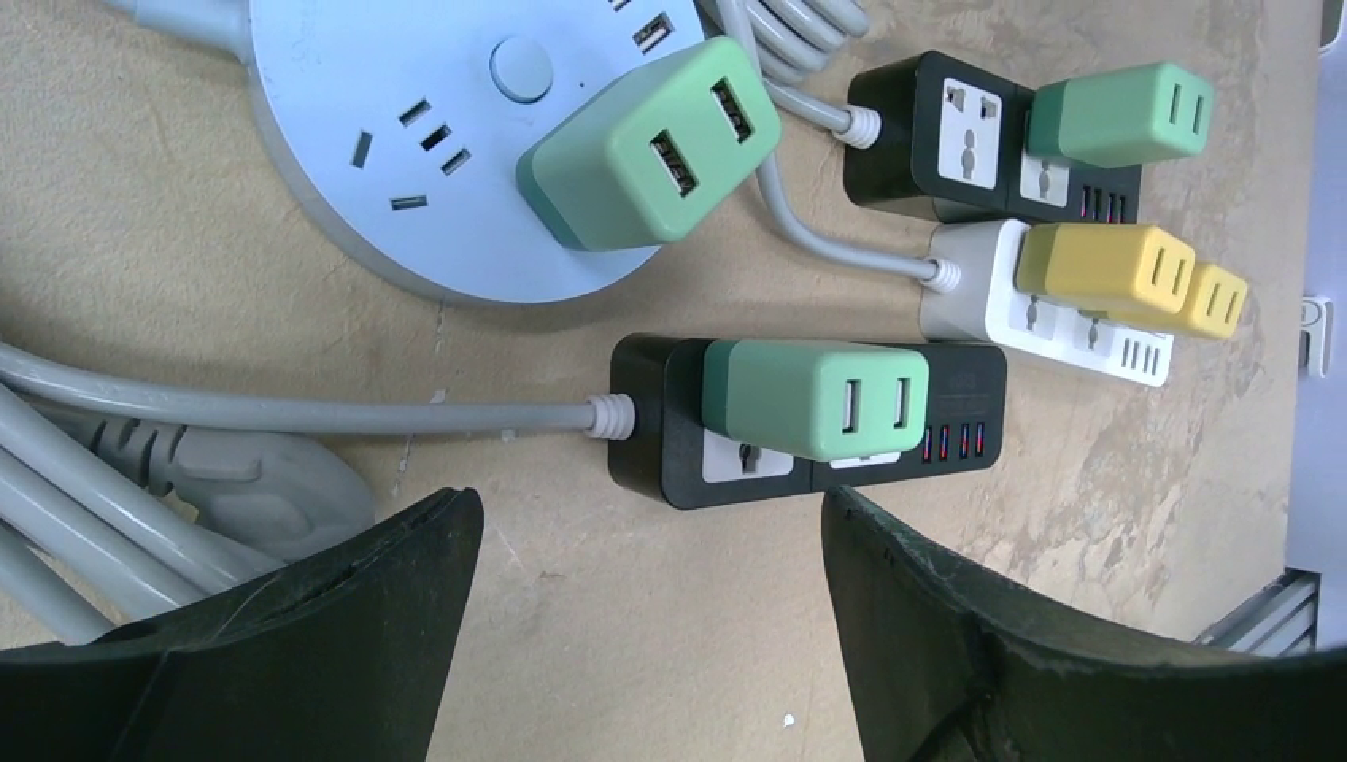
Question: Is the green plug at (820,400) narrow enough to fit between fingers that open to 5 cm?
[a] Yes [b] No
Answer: a

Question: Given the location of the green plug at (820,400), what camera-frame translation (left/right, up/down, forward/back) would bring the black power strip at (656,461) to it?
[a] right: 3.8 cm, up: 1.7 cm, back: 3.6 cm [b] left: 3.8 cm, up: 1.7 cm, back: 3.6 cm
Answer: a

